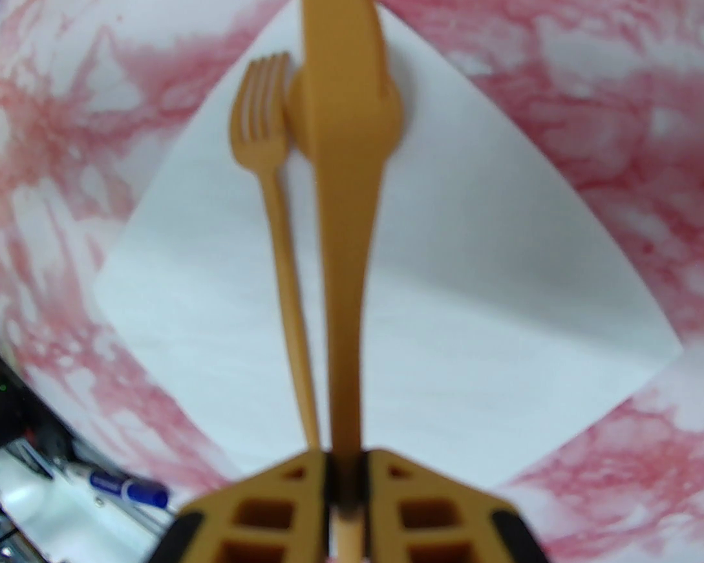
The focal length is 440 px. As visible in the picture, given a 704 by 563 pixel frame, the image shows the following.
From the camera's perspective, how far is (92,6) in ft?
0.58

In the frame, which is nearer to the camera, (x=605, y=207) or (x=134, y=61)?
(x=605, y=207)

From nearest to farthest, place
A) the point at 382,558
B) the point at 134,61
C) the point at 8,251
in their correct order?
the point at 382,558 < the point at 134,61 < the point at 8,251

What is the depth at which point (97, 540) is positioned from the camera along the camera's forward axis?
336 millimetres

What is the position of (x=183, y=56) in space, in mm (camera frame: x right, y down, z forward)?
(-76, -100, 163)

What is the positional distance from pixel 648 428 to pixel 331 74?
0.17 metres

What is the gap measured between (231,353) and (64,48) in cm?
21.7

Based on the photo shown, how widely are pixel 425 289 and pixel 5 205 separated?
31.7cm

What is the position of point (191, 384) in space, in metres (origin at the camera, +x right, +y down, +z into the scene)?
(-0.080, 0.052, 0.202)

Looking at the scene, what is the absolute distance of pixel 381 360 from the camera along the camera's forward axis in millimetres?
163

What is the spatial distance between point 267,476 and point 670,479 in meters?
0.18

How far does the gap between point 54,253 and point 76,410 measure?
0.402 ft

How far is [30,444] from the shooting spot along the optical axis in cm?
31.3

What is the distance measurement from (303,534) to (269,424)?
0.453 feet

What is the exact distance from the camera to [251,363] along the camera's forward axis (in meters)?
0.18

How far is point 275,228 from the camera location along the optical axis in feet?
0.52

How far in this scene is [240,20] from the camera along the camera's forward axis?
15.0cm

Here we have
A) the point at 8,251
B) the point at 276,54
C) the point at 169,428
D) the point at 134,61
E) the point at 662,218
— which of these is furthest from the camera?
the point at 8,251

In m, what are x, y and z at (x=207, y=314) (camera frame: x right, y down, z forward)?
(-0.065, 0.015, 0.186)

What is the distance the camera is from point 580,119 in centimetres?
12.0

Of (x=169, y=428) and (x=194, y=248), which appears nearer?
(x=194, y=248)

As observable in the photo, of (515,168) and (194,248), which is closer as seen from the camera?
(515,168)

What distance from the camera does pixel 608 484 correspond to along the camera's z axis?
144 millimetres
